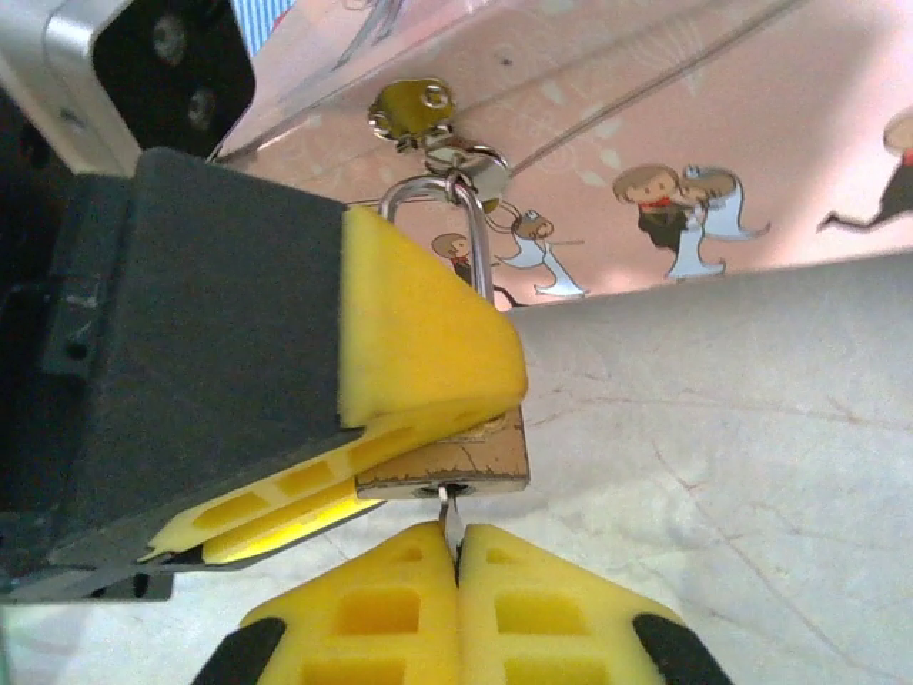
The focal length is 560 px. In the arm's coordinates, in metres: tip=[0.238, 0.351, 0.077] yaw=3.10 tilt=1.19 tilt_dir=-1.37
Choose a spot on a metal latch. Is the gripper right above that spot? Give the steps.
Metal latch: pixel (417, 106)
Going straight down, the gripper lands at: (458, 555)
Gap right in the picture ≈ 0.010 m, ignoring height (the point only appears left of the landing spot because of the viewpoint)
Gap up in the picture ≈ 0.085 m
Picture right, in the arm's axes = (cos(yaw), sin(yaw)) = (cos(3.10), sin(3.10)) = (-0.999, 0.042)
Picture up, in the arm's axes = (-sin(yaw), cos(yaw)) = (-0.042, -0.999)
Move = gap right · picture right + gap up · picture up = 0.010 · (-0.999, 0.042) + 0.085 · (-0.042, -0.999) = (-0.014, -0.084) m
New position = tip + move = (0.238, 0.351) + (-0.014, -0.084) = (0.224, 0.267) m
Distance to move = √((-0.014)² + (-0.084)²) = 0.085 m
Lined up (within 0.02 m)? 0.085 ≥ 0.02, so no
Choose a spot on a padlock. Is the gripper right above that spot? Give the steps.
Padlock: pixel (464, 457)
Going straight down, the gripper lands at: (458, 555)
Gap right in the picture ≈ 0.006 m
Gap up in the picture ≈ 0.012 m
Picture right, in the arm's axes = (cos(yaw), sin(yaw)) = (cos(3.10), sin(3.10)) = (-0.999, 0.042)
Picture up, in the arm's axes = (-sin(yaw), cos(yaw)) = (-0.042, -0.999)
Move = gap right · picture right + gap up · picture up = 0.006 · (-0.999, 0.042) + 0.012 · (-0.042, -0.999) = (-0.006, -0.012) m
New position = tip + move = (0.238, 0.351) + (-0.006, -0.012) = (0.232, 0.339) m
Distance to move = √((-0.006)² + (-0.012)²) = 0.013 m
Lined up (within 0.02 m)? 0.013 < 0.02, so yes
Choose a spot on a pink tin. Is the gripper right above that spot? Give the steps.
Pink tin: pixel (742, 114)
Going straight down, the gripper lands at: (458, 555)
Gap right in the picture ≈ 0.066 m
Gap up in the picture ≈ 0.070 m
Picture right, in the arm's axes = (cos(yaw), sin(yaw)) = (cos(3.10), sin(3.10)) = (-0.999, 0.042)
Picture up, in the arm's axes = (-sin(yaw), cos(yaw)) = (-0.042, -0.999)
Move = gap right · picture right + gap up · picture up = 0.066 · (-0.999, 0.042) + 0.070 · (-0.042, -0.999) = (-0.069, -0.067) m
New position = tip + move = (0.238, 0.351) + (-0.069, -0.067) = (0.169, 0.284) m
Distance to move = √((-0.069)² + (-0.067)²) = 0.096 m
Lined up (within 0.02 m)? 0.096 ≥ 0.02, so no
